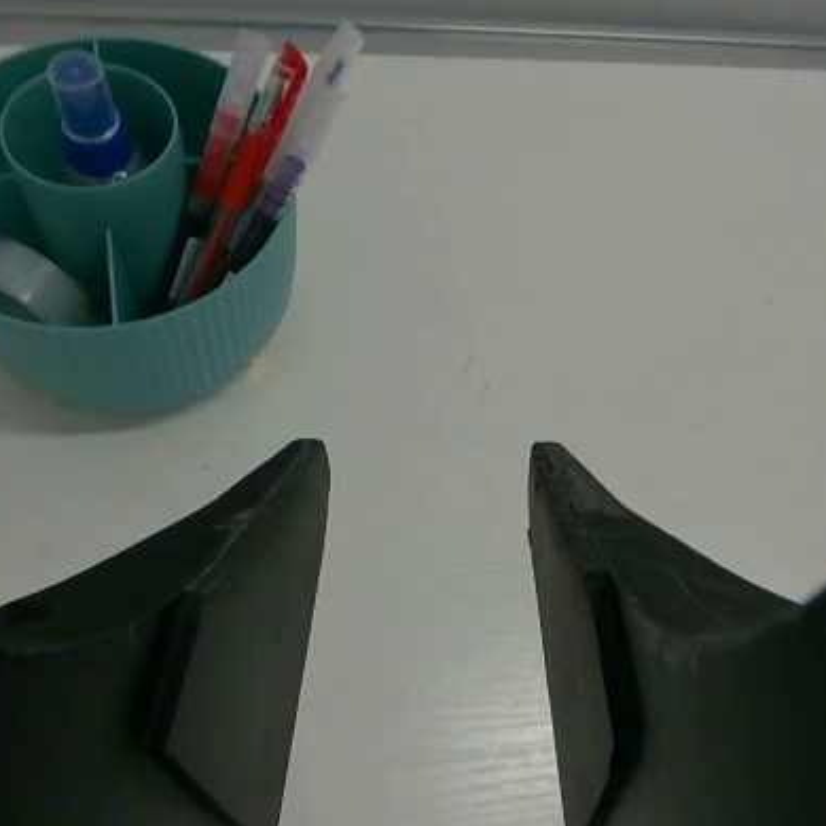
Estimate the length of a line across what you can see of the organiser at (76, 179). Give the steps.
Physical size ≈ 16.3 cm
Opposite edges: (15, 53), (185, 403)
Size in the image = sqrt((185 - 15)^2 + (403 - 53)^2) = 389 px
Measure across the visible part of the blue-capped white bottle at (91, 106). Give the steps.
Physical size ≈ 4.5 cm
Opposite edges: (79, 52), (109, 180)
Size in the image = sqrt((109 - 79)^2 + (180 - 52)^2) = 131 px
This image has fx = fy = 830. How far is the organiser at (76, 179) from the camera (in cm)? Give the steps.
Distance from the camera = focal length * physical size / size in the image = 830 * 16.3 / 389 = 34.8 cm
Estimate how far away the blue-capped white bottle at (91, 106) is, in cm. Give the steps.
Distance from the camera = focal length * physical size / size in the image = 830 * 4.5 / 131 = 28.5 cm
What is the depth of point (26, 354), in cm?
30.9
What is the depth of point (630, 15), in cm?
58.9
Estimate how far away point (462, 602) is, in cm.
35.6
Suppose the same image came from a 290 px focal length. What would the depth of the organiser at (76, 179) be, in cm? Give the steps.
Distance from the camera = focal length * physical size / size in the image = 290 * 16.3 / 389 = 12.2 cm
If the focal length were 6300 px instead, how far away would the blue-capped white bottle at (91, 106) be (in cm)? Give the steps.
Distance from the camera = focal length * physical size / size in the image = 6300 * 4.5 / 131 = 216.4 cm
